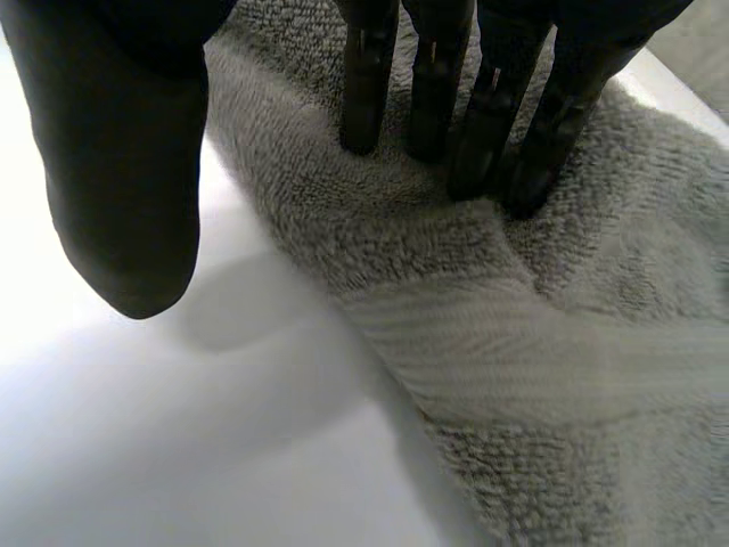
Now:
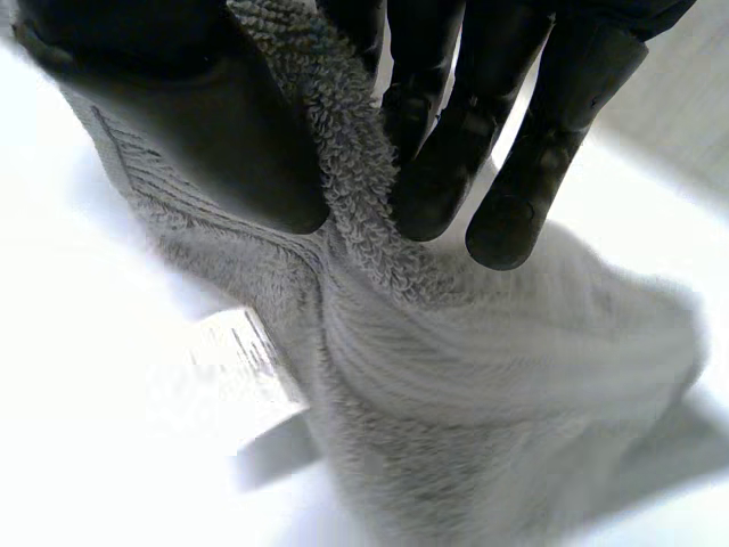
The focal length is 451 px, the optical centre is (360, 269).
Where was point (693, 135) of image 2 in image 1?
out of view
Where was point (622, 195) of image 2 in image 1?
out of view
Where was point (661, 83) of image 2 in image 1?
out of view
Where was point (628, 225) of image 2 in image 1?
out of view
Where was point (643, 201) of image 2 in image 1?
out of view
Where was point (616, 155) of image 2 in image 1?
out of view
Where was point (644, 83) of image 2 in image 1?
out of view
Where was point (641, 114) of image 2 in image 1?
out of view
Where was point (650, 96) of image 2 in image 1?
out of view
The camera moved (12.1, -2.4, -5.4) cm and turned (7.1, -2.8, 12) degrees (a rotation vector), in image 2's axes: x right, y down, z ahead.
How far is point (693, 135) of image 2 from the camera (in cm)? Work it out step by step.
In image 1: out of view, so can't triangulate
Depth by eye ≈ 52.4 cm
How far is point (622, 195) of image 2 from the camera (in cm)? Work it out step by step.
In image 1: out of view, so can't triangulate
Depth by eye ≈ 50.9 cm
